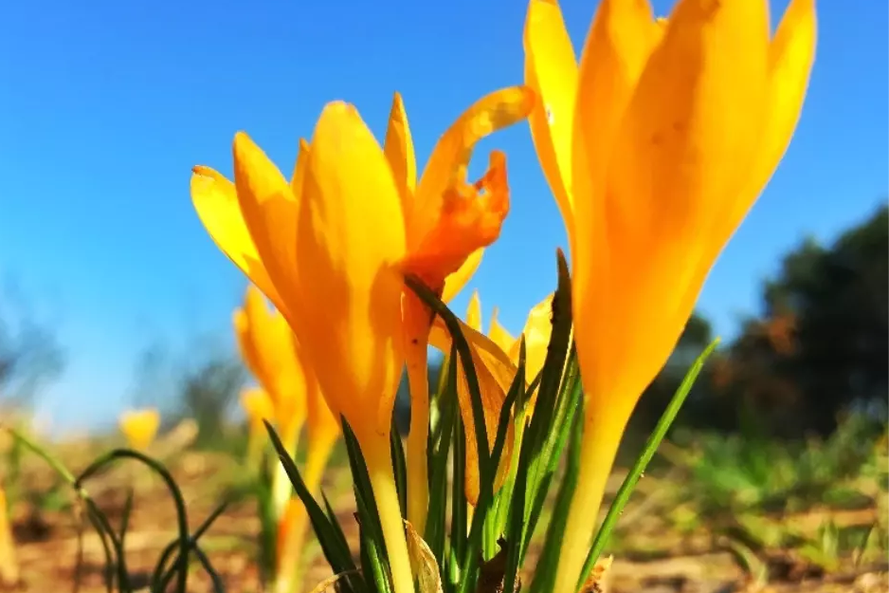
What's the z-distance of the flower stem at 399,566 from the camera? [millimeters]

~153 millimeters

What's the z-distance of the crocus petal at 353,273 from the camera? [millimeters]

~141 millimeters

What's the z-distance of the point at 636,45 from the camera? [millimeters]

~129 millimeters

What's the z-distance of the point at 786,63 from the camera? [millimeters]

~128 millimeters

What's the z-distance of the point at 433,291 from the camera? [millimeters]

~146 millimeters

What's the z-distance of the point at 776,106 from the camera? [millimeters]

~128 millimeters

